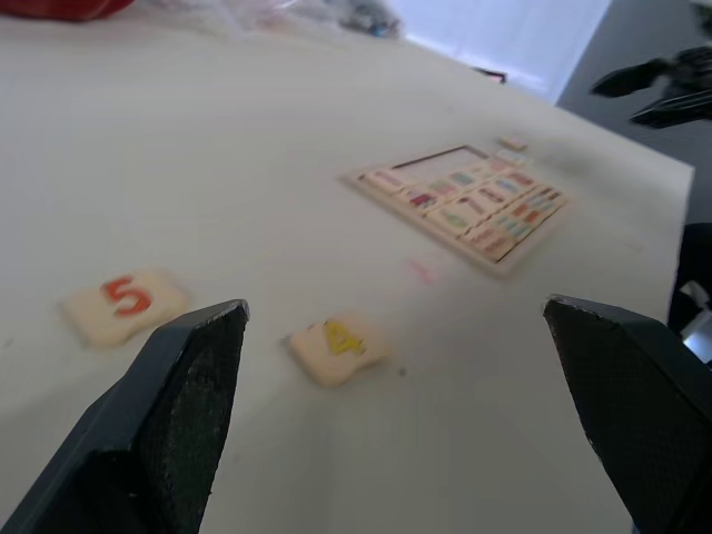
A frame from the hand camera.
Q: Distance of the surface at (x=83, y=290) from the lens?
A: 16.0 cm
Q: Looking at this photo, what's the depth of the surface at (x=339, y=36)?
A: 73.0 cm
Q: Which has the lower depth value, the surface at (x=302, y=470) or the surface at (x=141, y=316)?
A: the surface at (x=302, y=470)
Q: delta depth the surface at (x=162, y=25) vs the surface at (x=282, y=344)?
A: 32.7 cm
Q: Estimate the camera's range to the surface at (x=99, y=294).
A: 16.0 cm
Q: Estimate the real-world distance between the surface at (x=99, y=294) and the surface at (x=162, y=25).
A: 45.9 cm
